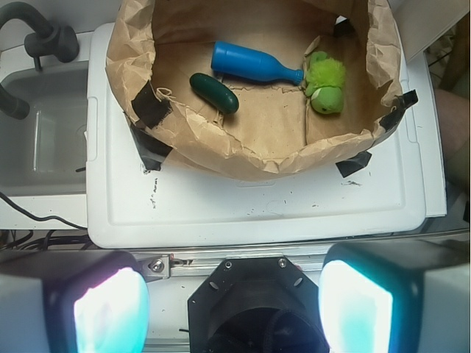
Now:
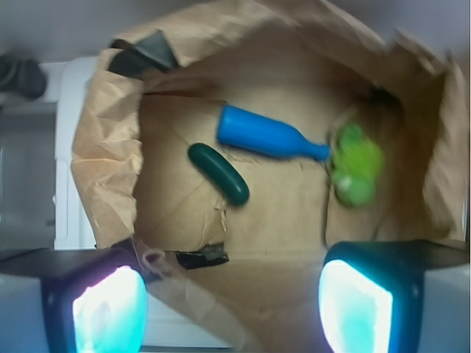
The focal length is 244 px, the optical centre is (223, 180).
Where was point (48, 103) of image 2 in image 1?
[81, 61]
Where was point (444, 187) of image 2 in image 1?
[380, 58]
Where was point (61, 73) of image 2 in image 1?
[90, 38]
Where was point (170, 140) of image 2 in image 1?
[176, 76]
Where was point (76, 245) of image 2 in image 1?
[104, 164]
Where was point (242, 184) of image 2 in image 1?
[233, 96]
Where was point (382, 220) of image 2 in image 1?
[355, 126]
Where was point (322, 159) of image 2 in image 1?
[298, 81]
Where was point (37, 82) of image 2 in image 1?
[73, 42]
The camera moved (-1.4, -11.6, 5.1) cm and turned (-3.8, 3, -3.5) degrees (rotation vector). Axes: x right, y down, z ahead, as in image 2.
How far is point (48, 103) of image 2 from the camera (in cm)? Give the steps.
Same point in image 1: (81, 61)
Lens distortion: too large to triangulate
Depth by eye ≈ 25.3 cm
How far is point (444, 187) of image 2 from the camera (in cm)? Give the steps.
Same point in image 1: (380, 58)
Lens distortion: too large to triangulate
Depth by eye ≈ 14.8 cm
